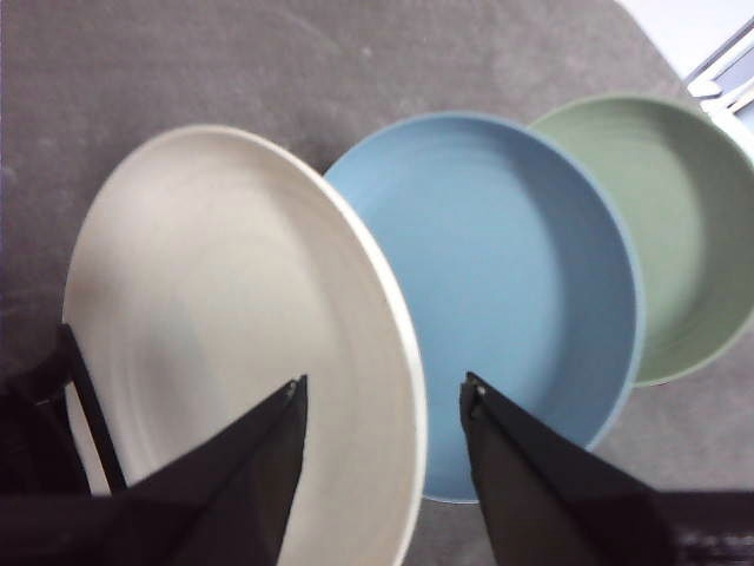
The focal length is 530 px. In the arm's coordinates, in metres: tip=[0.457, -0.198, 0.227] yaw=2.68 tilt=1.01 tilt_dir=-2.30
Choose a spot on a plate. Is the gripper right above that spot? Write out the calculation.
Plate: at (236, 342)
Spot straight below the gripper: (232, 545)
Gap right in the picture ≈ -0.027 m
Gap up in the picture ≈ 0.064 m
Picture right, in the arm's axes = (cos(yaw), sin(yaw)) = (cos(2.68), sin(2.68)) = (-0.895, 0.445)
Picture up, in the arm's axes = (-sin(yaw), cos(yaw)) = (-0.445, -0.895)
Move = gap right × picture right + gap up × picture up = -0.027 × (-0.895, 0.445) + 0.064 × (-0.445, -0.895) = (-0.004, -0.069) m
Goal = tip + move = (0.457, -0.198) + (-0.004, -0.069) = (0.453, -0.267) m
Distance to move = √((-0.004)² + (-0.069)²) = 0.069 m
Lined up (within 0.02 m)? 0.069 ≥ 0.02, so no
